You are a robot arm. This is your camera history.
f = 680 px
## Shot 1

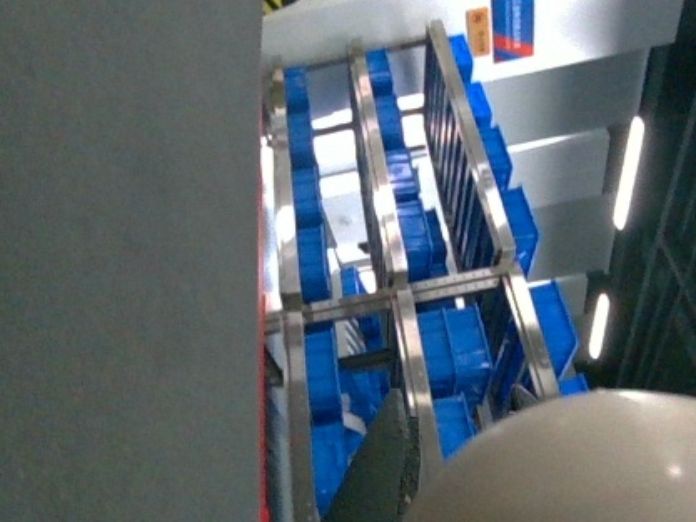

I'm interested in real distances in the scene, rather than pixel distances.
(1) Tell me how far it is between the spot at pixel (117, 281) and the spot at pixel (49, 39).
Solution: 15.7cm
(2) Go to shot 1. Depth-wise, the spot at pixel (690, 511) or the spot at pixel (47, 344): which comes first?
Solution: the spot at pixel (690, 511)
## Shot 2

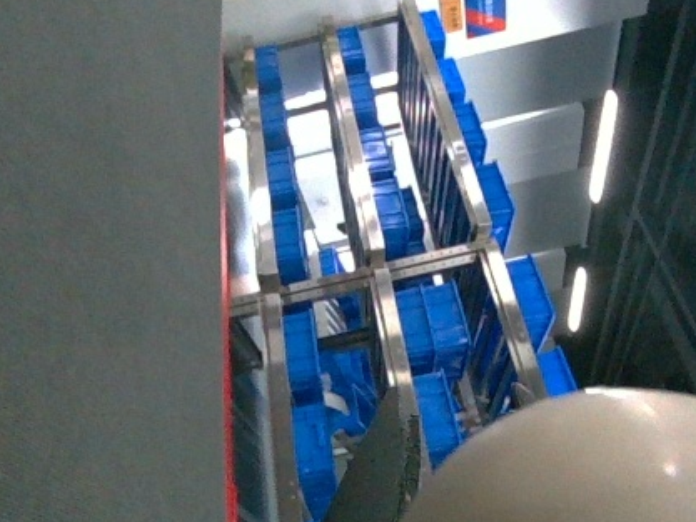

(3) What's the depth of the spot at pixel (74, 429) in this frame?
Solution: 40.6cm
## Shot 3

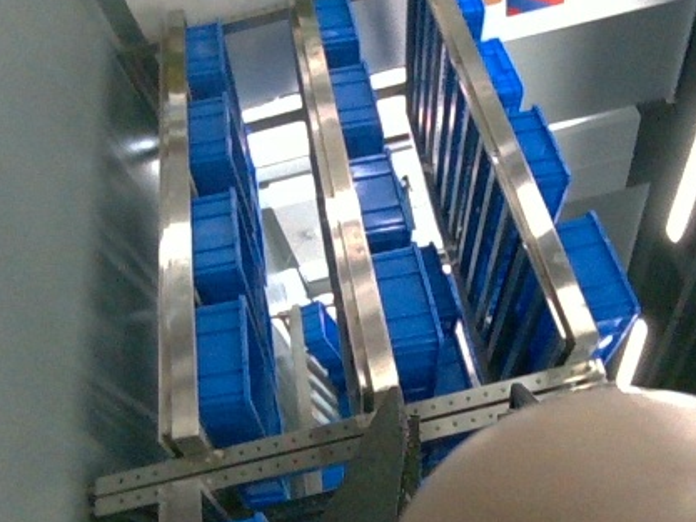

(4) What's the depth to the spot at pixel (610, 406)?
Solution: 8.1cm
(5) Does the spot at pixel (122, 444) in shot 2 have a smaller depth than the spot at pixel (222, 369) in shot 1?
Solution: yes
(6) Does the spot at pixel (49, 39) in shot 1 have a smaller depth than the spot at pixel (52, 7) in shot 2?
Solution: yes
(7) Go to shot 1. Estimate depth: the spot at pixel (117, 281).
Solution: 45.4cm
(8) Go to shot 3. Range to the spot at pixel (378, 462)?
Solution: 9.6cm
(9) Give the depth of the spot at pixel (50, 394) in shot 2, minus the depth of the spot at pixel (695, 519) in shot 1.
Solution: 31.9cm
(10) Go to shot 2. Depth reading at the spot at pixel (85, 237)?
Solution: 47.6cm
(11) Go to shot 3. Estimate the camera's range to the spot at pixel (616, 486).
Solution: 7.2cm
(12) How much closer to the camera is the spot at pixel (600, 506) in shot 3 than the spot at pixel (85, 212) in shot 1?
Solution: 35.6cm
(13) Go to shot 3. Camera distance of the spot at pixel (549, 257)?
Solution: 191.3cm
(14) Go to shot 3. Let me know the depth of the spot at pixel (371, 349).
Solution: 182.7cm
